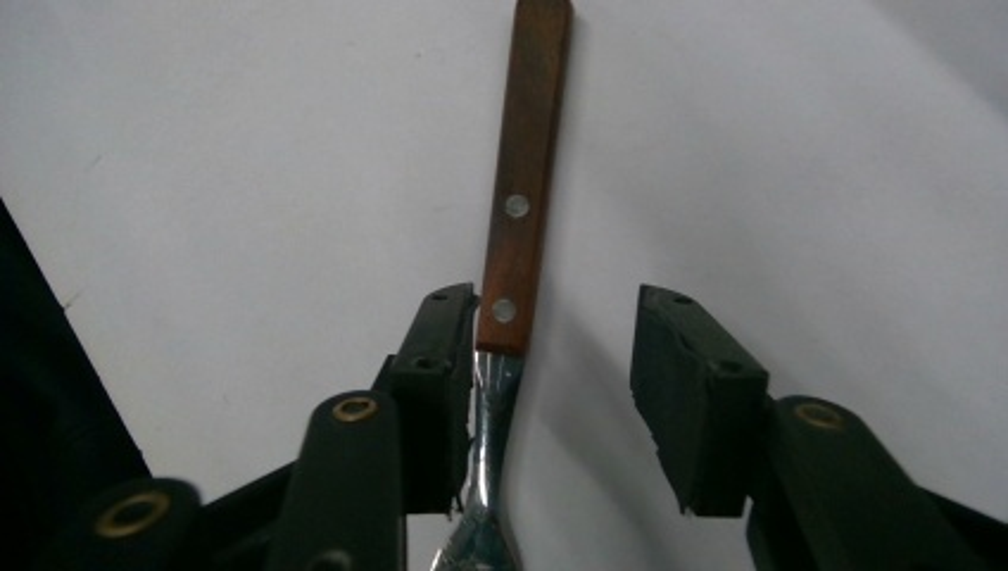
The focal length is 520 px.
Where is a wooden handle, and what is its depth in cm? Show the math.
Position in the image: (502, 291)
Edges: (497, 172), (549, 179)
Apparent span = √((549 − 497)² + (179 − 172)²) = 52 px
True span ≈ 1.3 cm
Depth = focal length × true span ÷ apparent span = 520 × 1.3 ÷ 52 = 13.0 cm
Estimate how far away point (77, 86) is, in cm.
16.8
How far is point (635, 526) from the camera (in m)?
0.12
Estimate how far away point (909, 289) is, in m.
0.12
